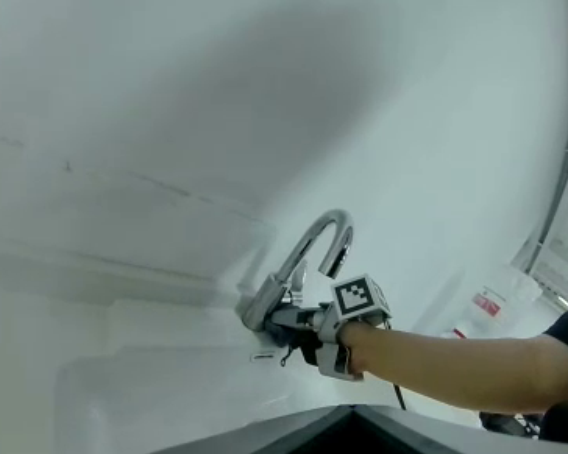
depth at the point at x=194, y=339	13.4in
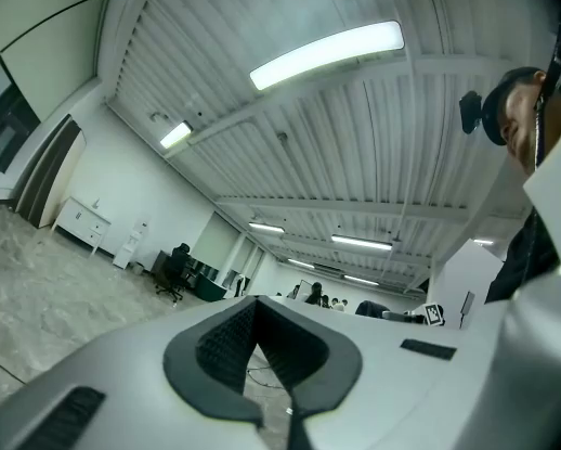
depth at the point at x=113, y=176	98.3in
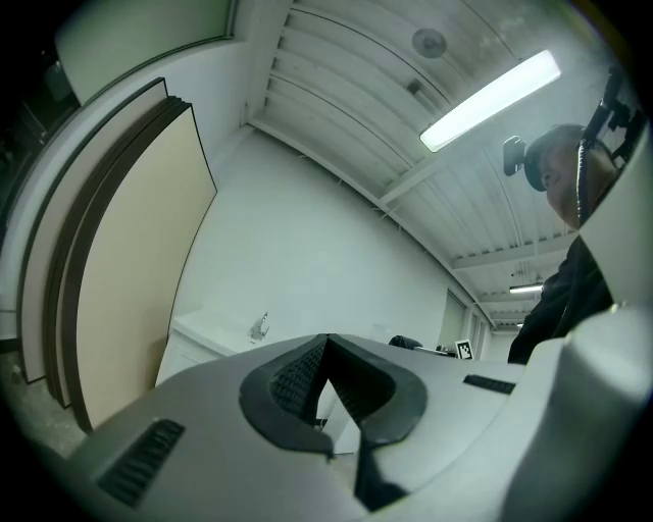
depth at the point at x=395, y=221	89.5in
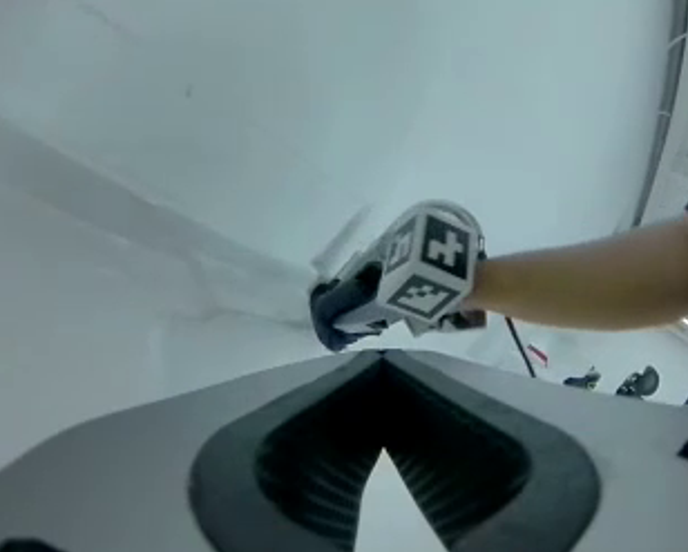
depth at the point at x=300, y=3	11.6in
